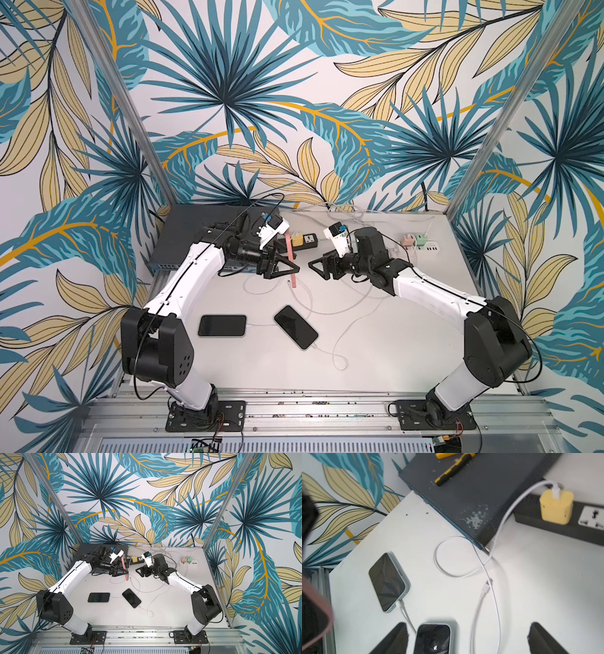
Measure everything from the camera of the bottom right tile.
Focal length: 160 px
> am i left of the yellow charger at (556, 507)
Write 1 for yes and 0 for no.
1
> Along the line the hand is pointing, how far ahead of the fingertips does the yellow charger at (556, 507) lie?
Estimated 170 millimetres.
